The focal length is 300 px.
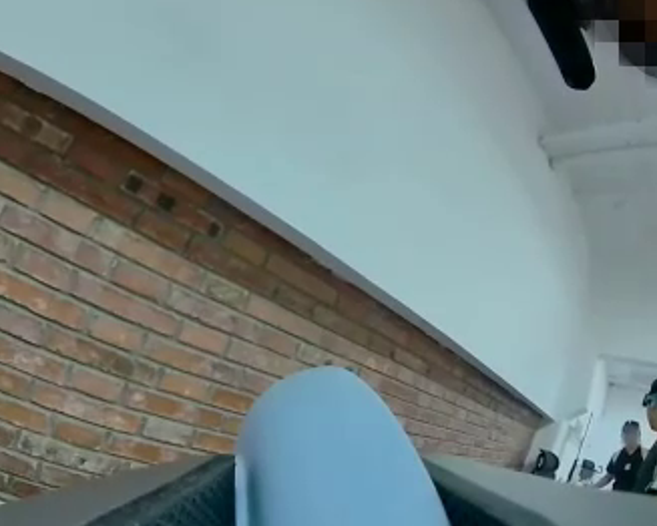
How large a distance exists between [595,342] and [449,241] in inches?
126.23

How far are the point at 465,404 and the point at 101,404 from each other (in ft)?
5.212

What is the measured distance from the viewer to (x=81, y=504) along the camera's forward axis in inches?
1.96

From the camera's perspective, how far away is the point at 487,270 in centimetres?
120.8

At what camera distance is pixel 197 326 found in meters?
0.654

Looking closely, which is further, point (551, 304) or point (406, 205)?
point (551, 304)

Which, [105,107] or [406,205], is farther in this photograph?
[406,205]

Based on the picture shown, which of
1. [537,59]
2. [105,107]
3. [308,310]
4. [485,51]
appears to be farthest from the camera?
[537,59]

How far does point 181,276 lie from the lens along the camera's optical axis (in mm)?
642

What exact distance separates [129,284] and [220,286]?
204mm

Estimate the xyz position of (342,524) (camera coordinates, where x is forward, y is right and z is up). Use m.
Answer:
(0.066, 0.005, -0.073)

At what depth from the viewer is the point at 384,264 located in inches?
33.11

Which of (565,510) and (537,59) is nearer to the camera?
(565,510)

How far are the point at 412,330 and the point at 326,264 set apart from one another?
53.1 centimetres

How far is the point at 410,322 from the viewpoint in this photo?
1.028 m

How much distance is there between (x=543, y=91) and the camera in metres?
1.767

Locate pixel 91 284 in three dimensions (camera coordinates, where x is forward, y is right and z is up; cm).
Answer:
(53.2, -49.1, -3.0)

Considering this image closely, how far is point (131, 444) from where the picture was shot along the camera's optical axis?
0.542m

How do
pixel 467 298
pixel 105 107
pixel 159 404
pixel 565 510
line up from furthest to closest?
pixel 467 298 → pixel 159 404 → pixel 105 107 → pixel 565 510

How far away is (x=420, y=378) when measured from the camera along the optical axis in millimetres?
1179

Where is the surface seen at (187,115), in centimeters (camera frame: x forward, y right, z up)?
(53.7, -26.6, 29.2)

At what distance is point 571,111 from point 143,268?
2666 mm

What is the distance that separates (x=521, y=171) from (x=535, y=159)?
0.310m
